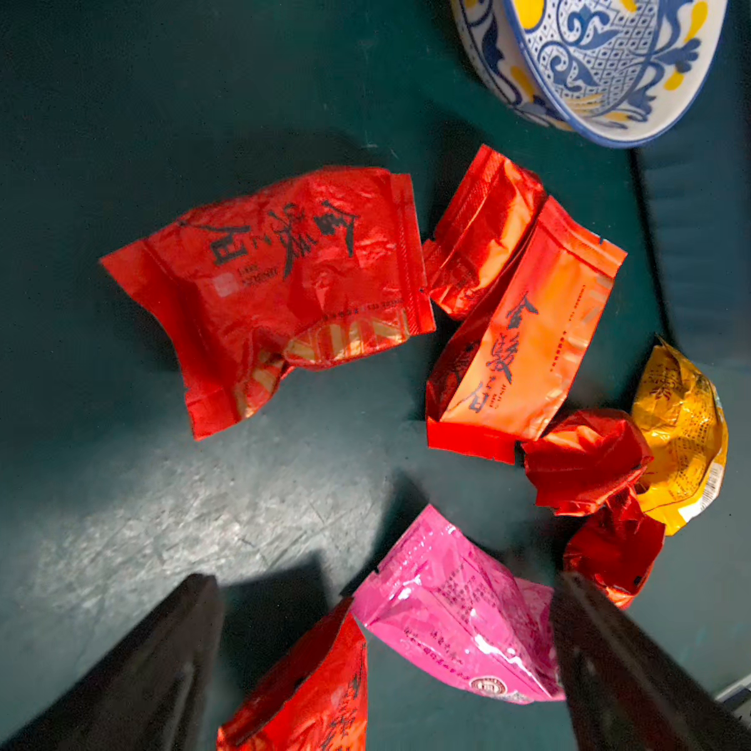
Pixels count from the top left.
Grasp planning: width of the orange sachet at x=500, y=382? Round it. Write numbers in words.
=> five centimetres
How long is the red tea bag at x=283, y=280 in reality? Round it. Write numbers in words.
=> eight centimetres
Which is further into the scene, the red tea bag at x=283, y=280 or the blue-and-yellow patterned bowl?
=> the blue-and-yellow patterned bowl
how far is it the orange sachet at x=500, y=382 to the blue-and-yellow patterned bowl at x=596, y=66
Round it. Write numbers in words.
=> thirteen centimetres
